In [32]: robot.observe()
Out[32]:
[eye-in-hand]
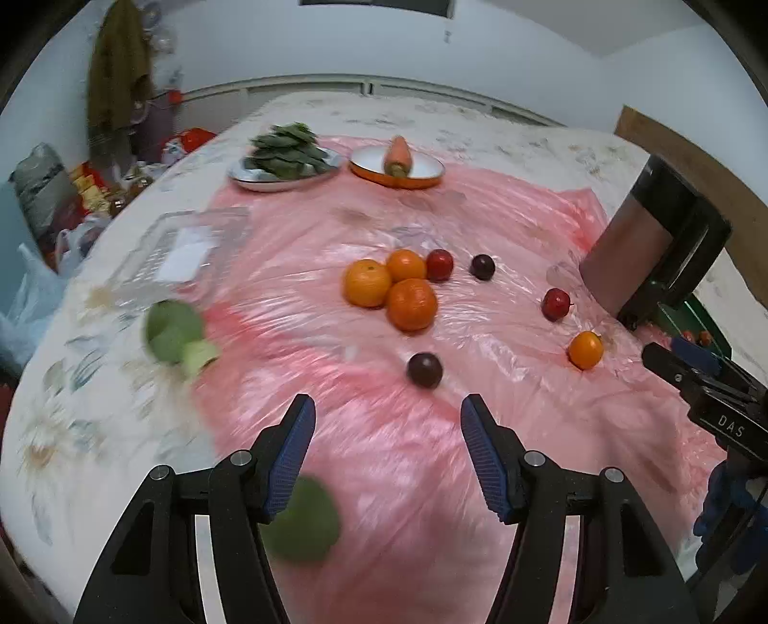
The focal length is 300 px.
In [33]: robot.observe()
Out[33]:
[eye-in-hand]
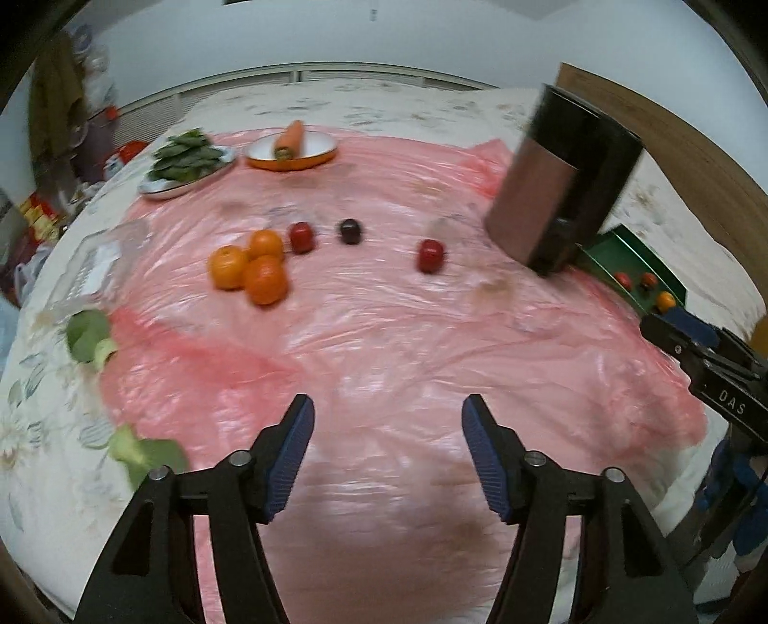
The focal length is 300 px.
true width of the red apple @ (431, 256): 1 in
